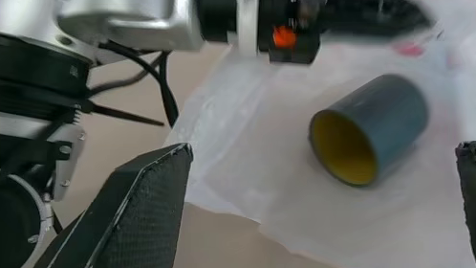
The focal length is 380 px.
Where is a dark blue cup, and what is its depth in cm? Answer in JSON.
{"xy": [369, 129], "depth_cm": 28.5}
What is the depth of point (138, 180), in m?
0.072
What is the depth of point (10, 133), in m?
0.208
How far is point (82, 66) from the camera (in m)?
0.226
